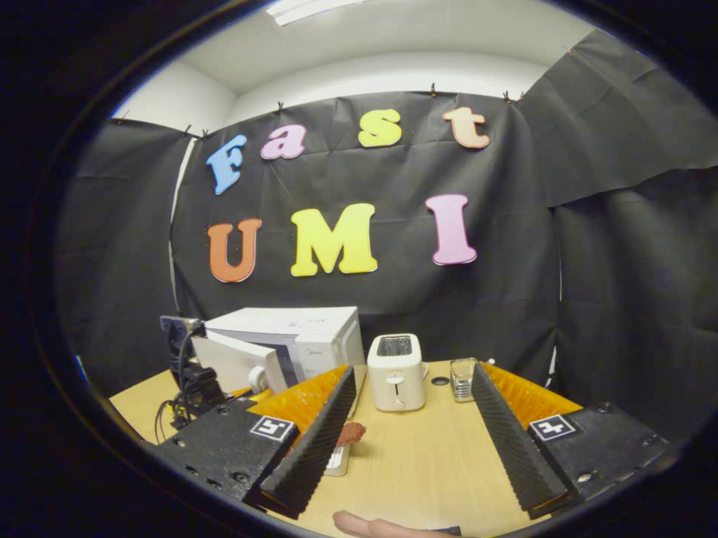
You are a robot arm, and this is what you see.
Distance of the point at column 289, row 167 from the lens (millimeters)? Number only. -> 991
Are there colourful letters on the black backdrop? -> Yes, several colourful letters.
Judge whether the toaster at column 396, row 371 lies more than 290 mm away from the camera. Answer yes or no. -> yes
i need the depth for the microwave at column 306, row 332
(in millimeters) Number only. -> 489
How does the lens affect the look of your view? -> Fisheye distortion with dark, rounded edges.
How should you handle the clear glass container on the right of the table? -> Grip it gently and keep it upright.
